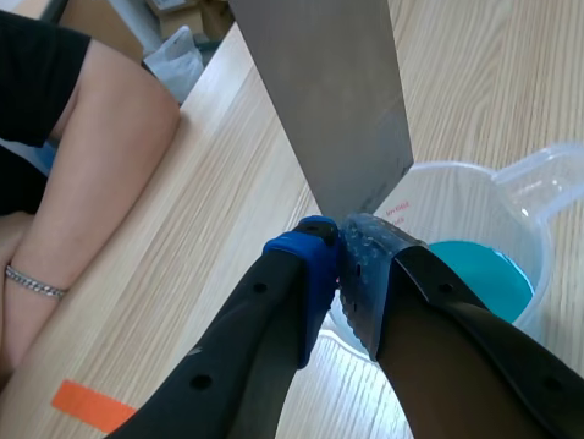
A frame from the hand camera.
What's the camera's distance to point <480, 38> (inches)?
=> About 15 inches.
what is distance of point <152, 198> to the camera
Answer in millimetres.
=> 442 millimetres.
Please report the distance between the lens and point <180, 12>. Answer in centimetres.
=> I'd estimate 198 centimetres.
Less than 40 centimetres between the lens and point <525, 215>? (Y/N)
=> Y
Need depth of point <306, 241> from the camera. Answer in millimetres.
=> Approximately 104 millimetres.
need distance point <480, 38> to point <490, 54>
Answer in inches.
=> It's about 1 inch.
